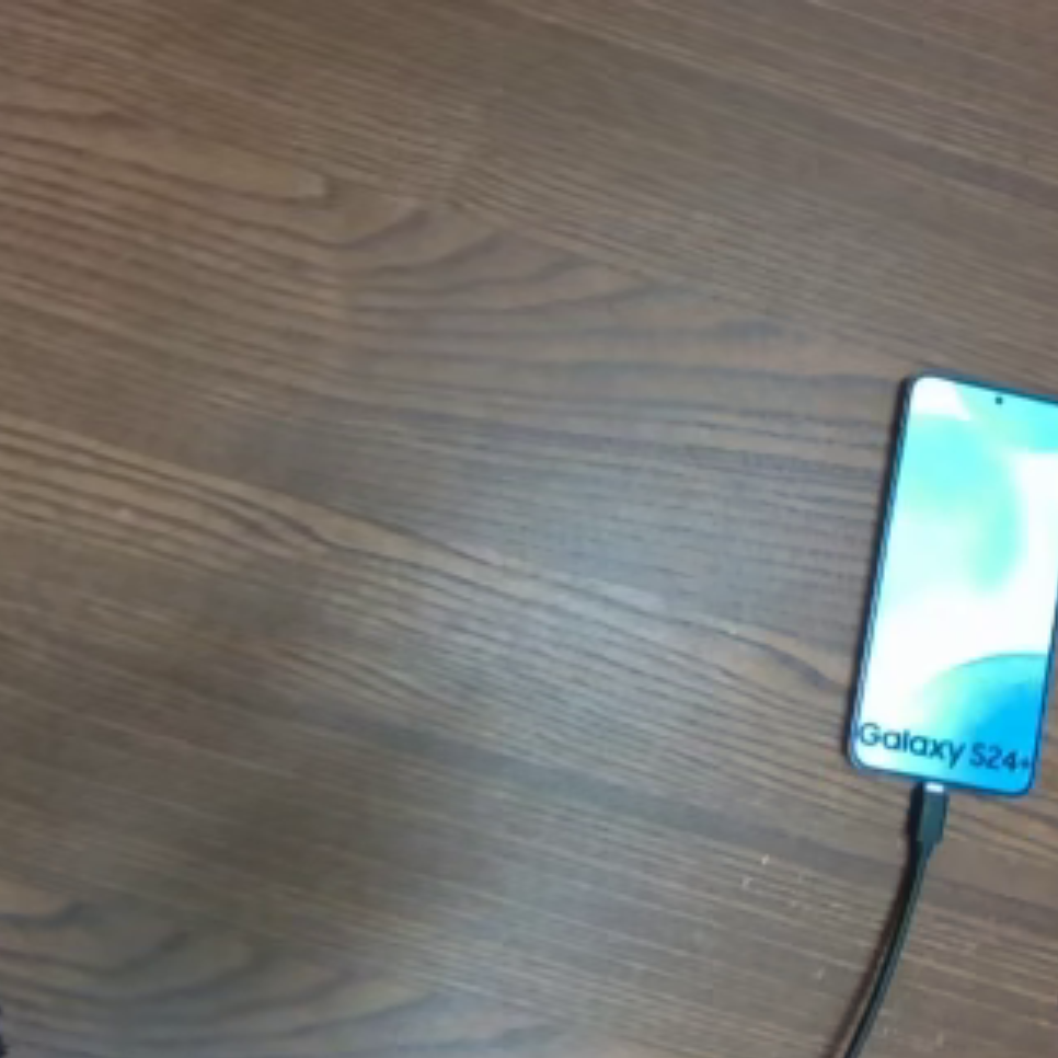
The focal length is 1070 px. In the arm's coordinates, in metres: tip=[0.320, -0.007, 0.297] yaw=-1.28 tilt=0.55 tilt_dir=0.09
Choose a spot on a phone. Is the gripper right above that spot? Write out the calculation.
Phone: at (967, 593)
Going straight down, the gripper lands at: (400, 750)
Offset right in the image ≈ 0.217 m
Offset up in the image ≈ 0.062 m
Image right, in the arm's axes = (cos(yaw), sin(yaw)) = (cos(-1.28), sin(-1.28)) = (0.287, -0.958)
Image up, in the arm's axes = (-sin(yaw), cos(yaw)) = (0.958, 0.287)
Move = offset right × image right + offset up × image up = 0.217 × (0.287, -0.958) + 0.062 × (0.958, 0.287) = (0.122, -0.190) m
Target = tip + move = (0.320, -0.007) + (0.122, -0.190) = (0.442, -0.197) m
Distance to move = √(0.122² + (-0.190)²) = 0.226 m
Lined up (within 0.02 m)? 0.226 ≥ 0.02, so no
